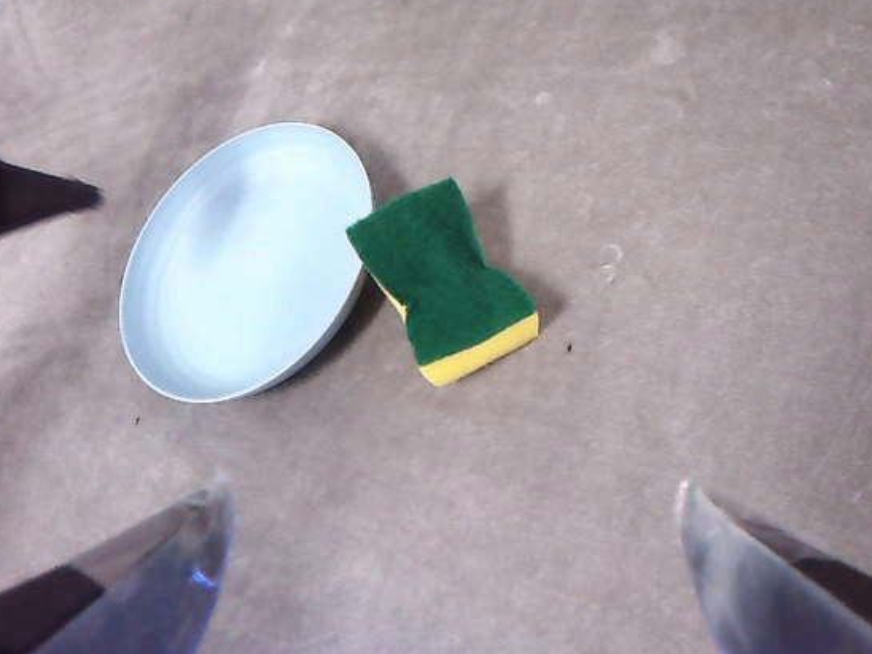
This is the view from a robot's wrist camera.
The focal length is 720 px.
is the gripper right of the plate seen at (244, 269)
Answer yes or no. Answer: yes
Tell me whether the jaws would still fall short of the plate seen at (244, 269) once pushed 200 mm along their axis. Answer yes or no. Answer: yes
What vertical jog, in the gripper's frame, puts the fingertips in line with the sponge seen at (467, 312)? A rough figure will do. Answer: down by 0.04 m
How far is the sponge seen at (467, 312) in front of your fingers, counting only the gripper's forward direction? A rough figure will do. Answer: about 0.25 m
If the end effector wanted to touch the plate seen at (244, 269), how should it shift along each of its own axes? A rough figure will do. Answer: left by 0.15 m, down by 0.04 m, forward by 0.37 m
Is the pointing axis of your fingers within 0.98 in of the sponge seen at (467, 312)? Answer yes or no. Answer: no
